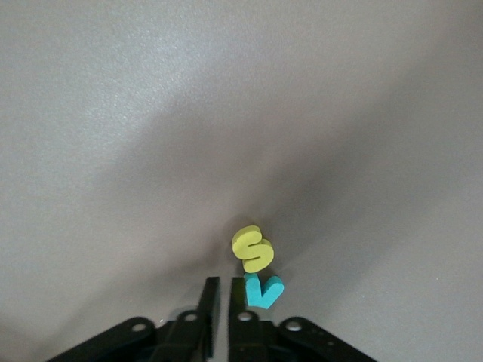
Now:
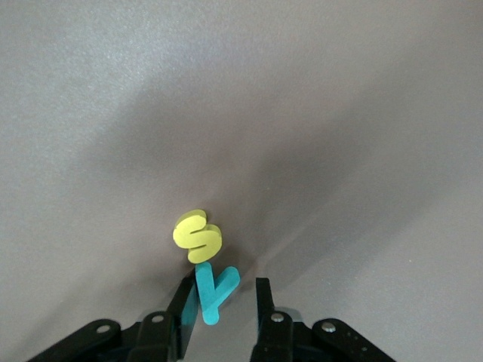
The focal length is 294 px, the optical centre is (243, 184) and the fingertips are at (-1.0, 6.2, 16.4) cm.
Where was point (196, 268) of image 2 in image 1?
[246, 277]
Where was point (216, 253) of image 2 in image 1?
[268, 264]
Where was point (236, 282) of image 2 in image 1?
[280, 290]
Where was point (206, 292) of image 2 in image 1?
[254, 299]
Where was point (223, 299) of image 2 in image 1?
[269, 305]
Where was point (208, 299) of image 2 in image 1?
[256, 305]
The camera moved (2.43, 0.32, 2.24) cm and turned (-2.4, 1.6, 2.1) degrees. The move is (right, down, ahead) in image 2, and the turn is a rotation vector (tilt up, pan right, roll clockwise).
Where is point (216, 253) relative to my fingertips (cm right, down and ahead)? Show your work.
Same point in image 1: (268, 264)
Lens distortion: small
Without the rotation = (268, 264) rotated by (2.4, -1.6, -2.1) degrees = (262, 250)
Shift in x = 262 - 216 = 46 px
Pixels from centre = 262 - 243 = 19 px
Depth = (focal length × move right - pixels from centre × move ahead) / shift = (294 × 2.43 - 19 × 2.24) / 46 = (714.42 - 42.56) / 46 = 671.86 / 46 = 14.6 cm
Right of the camera = (x - centre x) × depth / focal length = (216 - 243) × 14.6 / 294 = -1.3 cm
Down from the camera = (y - centre y) × depth / focal length = (253 - 184) × 14.6 / 294 = 3.4 cm
From the fingertips = (right, down, depth) - fingertips = (-1.3, 3.4, 14.6) - (-1.0, 6.2, 16.4) = (-0.3, -2.8, -1.8) cm
Between the fingers? no
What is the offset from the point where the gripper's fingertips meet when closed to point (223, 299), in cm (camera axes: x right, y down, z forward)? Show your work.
Same point in image 1: (269, 305)
Lens distortion: small
Without the rotation = (269, 305) rotated by (2.4, -1.6, -2.1) degrees = (265, 290)
Shift in x = 265 - 223 = 42 px
Pixels from centre = 265 - 243 = 22 px
Depth = (focal length × move right - pixels from centre × move ahead) / shift = (294 × 2.43 - 22 × 2.24) / 42 = (714.42 - 49.28) / 42 = 665.14 / 42 = 15.8 cm
Right of the camera = (x - centre x) × depth / focal length = (223 - 243) × 15.8 / 294 = -1.1 cm
Down from the camera = (y - centre y) × depth / focal length = (299 - 184) × 15.8 / 294 = 6.2 cm
From the fingertips = (right, down, depth) - fingertips = (-1.1, 6.2, 15.8) - (-1.0, 6.2, 16.4) = (-0.1, 0.0, -0.6) cm
Between the fingers? yes
